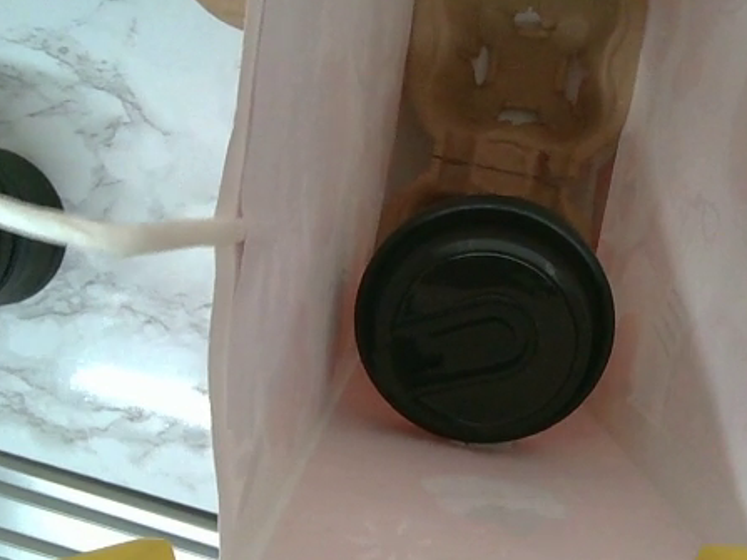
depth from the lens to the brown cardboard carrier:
34.6 centimeters
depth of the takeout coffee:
21.8 centimeters
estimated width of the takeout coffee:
8.6 centimeters
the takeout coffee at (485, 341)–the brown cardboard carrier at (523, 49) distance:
20.0 centimeters
